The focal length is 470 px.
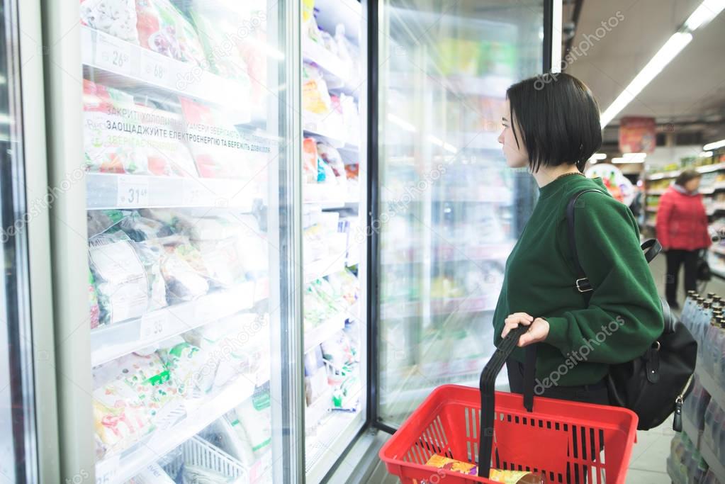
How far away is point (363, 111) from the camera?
2.45m

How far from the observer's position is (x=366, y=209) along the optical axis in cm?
247

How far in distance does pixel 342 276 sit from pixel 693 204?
502cm

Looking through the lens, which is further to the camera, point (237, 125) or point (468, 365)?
point (468, 365)

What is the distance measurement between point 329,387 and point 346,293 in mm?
523

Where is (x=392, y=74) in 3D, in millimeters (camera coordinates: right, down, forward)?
(163, -896, 2482)

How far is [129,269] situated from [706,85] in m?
9.41

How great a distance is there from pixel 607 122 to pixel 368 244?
858cm

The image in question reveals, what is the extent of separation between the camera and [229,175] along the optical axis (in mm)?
1557

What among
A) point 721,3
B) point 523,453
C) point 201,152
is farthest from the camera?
point 721,3

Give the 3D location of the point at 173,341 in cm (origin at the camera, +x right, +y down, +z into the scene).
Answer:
(-62, 33, 154)

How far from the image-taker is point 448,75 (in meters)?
2.61

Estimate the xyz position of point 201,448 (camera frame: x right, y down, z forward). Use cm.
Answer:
(-55, 71, 160)

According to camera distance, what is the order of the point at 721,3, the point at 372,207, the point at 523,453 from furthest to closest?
the point at 721,3
the point at 372,207
the point at 523,453

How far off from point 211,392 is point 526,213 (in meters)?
1.74

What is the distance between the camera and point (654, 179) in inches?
427

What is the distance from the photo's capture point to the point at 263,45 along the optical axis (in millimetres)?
1624

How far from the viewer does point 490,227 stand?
274cm

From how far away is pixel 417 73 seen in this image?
2.58m

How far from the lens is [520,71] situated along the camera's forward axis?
2385 mm

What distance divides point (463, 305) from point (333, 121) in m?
1.31

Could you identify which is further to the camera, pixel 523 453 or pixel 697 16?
pixel 697 16

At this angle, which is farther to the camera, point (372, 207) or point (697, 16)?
point (697, 16)
